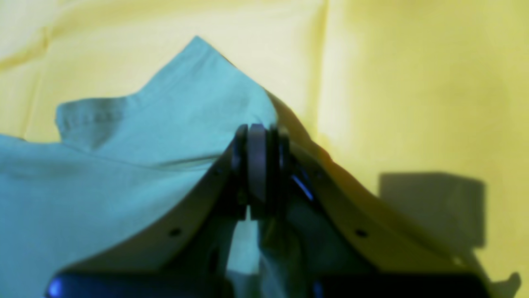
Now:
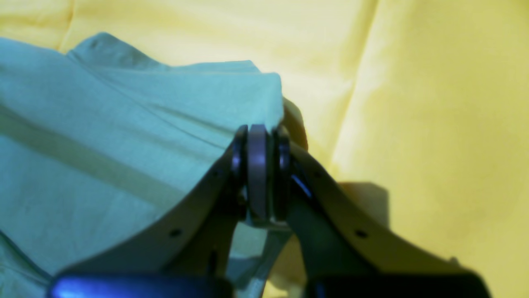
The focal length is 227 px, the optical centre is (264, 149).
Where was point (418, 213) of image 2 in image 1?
[446, 125]
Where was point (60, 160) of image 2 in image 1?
[47, 171]
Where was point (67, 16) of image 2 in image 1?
[45, 46]
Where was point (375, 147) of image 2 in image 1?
[366, 63]
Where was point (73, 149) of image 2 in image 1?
[56, 157]
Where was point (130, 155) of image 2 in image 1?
[104, 147]
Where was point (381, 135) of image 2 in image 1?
[369, 49]
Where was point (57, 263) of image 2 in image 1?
[54, 273]
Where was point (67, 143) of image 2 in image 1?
[51, 153]
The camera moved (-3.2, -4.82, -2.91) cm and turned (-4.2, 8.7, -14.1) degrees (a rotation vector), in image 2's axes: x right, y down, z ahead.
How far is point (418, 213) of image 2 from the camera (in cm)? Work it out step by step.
Same point in image 1: (446, 125)
Lens distortion: small
Without the rotation = (446, 125) rotated by (4.2, -8.7, 14.1) degrees = (398, 148)
Shift in y = 148 − 213 = -65 px
Pixels from centre = 148 − 149 = -1 px
Depth = (focal length × move down − pixels from centre × move ahead) ÷ shift = (227 × (-4.82) − (-1) × (-2.91)) ÷ (-65) = (-1094.14 − 2.91) ÷ (-65) = -1097.05 ÷ (-65) = 16.9 cm
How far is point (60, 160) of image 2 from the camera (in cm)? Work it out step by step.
Same point in image 1: (47, 171)
Lens distortion: small
Without the rotation = (47, 171) rotated by (4.2, -8.7, 14.1) degrees = (-28, 89)
Shift in x = -28 − 60 = -88 px
Pixels from centre = -28 − 264 = -292 px
Depth = (focal length × move right − pixels from centre × move ahead) ÷ shift = (227 × (-3.2) − (-292) × (-2.91)) ÷ (-88) = (-726.4 − 849.72) ÷ (-88) = -1576.12 ÷ (-88) = 17.9 cm
